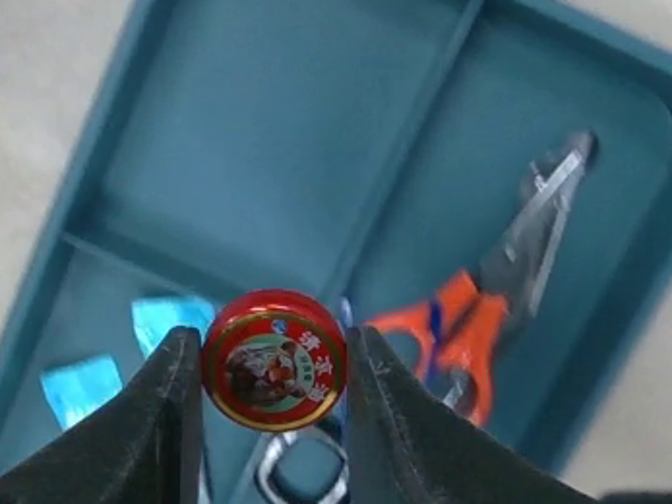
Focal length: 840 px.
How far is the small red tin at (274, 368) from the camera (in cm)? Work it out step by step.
Physical size: about 2.5 cm
Edge pixels: (274, 289), (274, 431)
Size in the image = 431 - 289 = 142 px
Depth = focal length * physical size / size in the image = 840 * 2.5 / 142 = 14.8 cm
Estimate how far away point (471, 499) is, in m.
0.074
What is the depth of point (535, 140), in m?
0.238
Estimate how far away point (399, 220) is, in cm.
24.4
